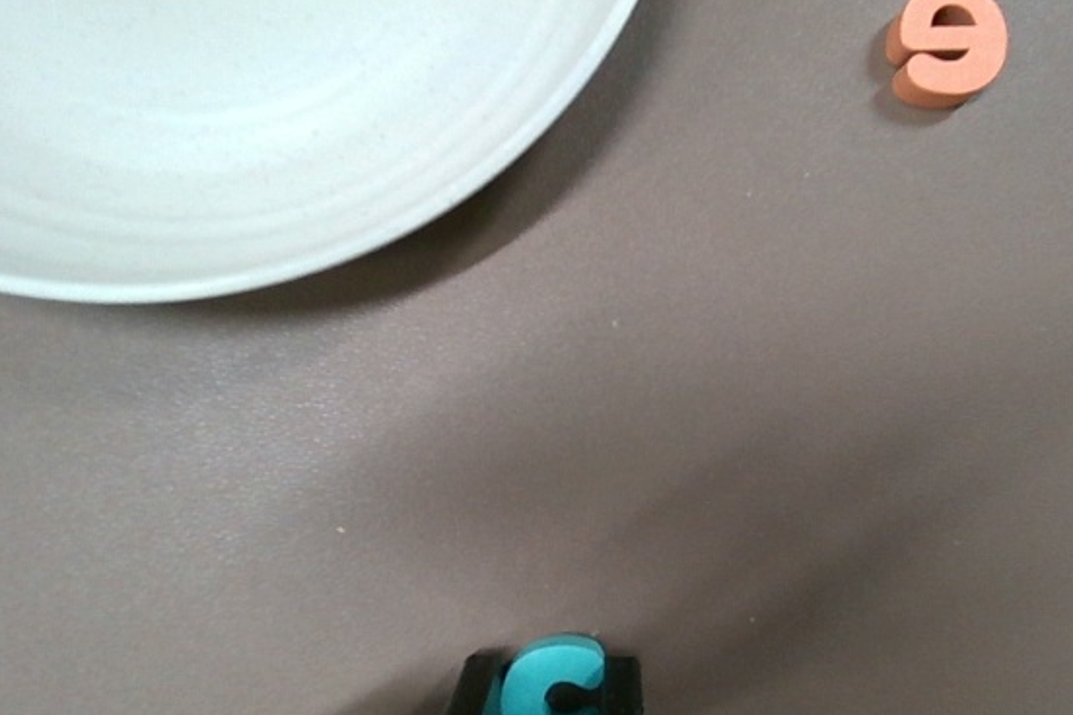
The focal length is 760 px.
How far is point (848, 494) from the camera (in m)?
0.169
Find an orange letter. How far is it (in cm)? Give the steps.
Location: (945, 41)
Edges: (904, 7), (984, 87)
Apparent size = √((984 - 904)² + (87 - 7)²) = 113 px
Actual size ≈ 2.5 cm
Depth = focal length · actual size / apparent size = 760 · 2.5 / 113 = 16.8 cm
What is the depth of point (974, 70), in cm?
16.6
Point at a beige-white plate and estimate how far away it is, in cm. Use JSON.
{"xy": [263, 117], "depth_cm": 15.3}
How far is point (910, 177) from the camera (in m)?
0.171
